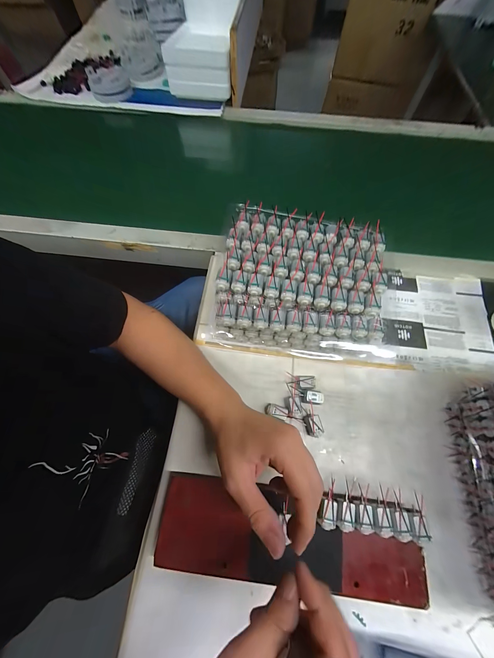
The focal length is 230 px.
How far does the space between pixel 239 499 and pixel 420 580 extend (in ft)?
0.756

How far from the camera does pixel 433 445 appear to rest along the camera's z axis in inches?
12.56

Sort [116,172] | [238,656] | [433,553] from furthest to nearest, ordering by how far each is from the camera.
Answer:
[116,172]
[433,553]
[238,656]

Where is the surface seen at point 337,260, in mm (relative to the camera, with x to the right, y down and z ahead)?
(128, -96, 326)

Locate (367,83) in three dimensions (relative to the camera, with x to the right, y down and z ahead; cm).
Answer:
(69.4, -141.8, 133.6)

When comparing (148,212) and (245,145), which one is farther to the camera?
(148,212)

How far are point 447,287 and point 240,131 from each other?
64.1cm

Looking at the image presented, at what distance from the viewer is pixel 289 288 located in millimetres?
302

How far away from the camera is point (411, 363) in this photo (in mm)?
364

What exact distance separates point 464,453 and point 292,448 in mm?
270

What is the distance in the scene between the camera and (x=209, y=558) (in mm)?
249

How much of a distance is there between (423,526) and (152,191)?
3.514 ft

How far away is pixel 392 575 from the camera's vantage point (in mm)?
248

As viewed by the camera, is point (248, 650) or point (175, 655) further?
point (175, 655)

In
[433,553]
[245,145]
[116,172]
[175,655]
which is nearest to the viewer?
[175,655]

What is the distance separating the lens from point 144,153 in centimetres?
73.3

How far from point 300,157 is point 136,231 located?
1.838ft

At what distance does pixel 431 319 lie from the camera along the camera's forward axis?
393 mm

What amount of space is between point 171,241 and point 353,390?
0.411m

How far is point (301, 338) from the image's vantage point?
1.081ft

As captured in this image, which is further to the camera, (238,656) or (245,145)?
(245,145)

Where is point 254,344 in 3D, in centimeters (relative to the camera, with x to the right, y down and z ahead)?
(1.1, 2.4, 36.8)

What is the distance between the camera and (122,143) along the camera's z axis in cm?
71.1
